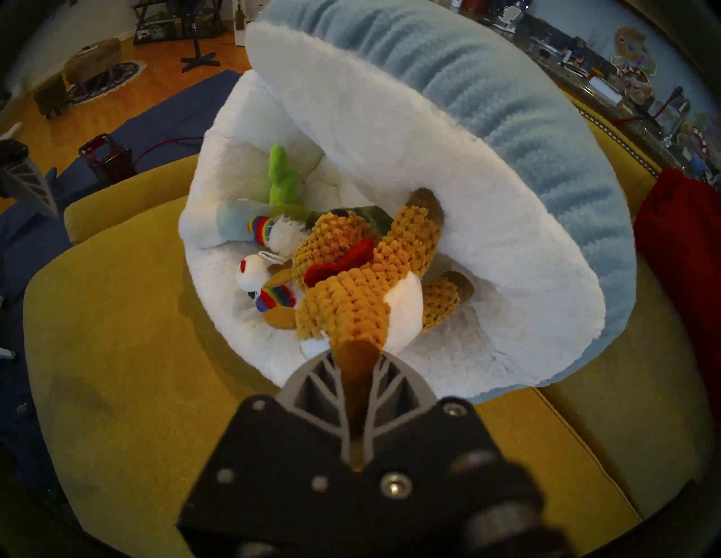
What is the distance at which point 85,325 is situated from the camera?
34.1cm

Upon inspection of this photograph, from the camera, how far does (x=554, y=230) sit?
0.395ft

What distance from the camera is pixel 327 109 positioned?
186mm

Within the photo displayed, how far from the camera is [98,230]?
1.632 feet

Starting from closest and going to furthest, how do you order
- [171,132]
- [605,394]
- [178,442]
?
[178,442] → [605,394] → [171,132]

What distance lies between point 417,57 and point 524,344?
0.614 feet

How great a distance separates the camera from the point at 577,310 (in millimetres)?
128

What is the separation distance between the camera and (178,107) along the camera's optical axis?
178.2cm

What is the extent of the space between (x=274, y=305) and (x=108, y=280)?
364mm

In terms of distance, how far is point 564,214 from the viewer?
0.12 m

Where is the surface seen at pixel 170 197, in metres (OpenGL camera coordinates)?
(-0.412, 0.177, -0.567)

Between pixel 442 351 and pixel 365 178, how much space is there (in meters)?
0.15

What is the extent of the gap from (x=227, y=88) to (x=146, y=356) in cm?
242.7

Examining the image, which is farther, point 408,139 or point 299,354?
point 299,354

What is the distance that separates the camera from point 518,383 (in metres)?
0.19

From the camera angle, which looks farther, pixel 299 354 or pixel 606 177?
pixel 299 354

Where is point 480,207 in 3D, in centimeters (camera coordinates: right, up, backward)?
(6.3, 3.5, -13.5)
